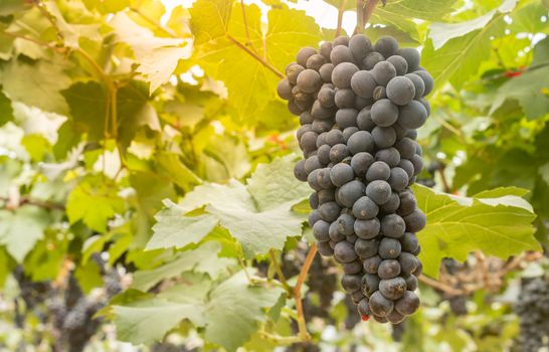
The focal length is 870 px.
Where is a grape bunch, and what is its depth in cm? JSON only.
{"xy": [364, 163], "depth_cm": 55.6}
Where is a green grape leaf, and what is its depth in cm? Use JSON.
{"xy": [254, 206], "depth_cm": 71.4}
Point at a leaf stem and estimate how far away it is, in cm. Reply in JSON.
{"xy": [299, 294], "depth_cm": 74.2}
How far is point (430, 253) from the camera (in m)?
0.707
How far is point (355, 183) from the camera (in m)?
0.552
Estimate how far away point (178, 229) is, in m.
0.672
